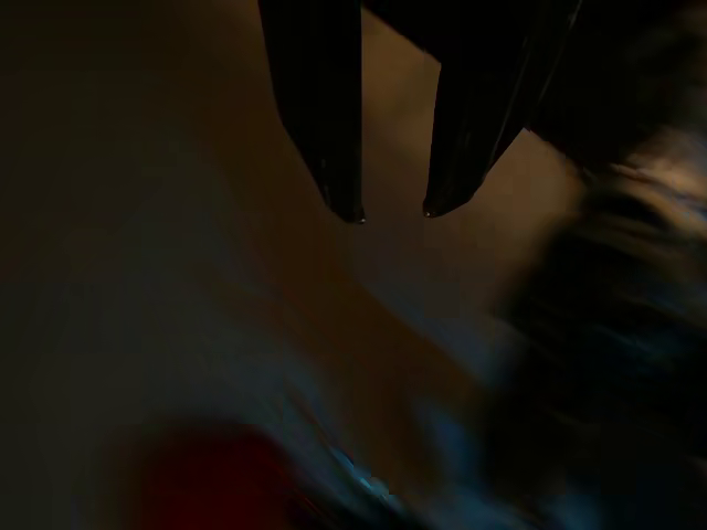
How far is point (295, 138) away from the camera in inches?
3.20
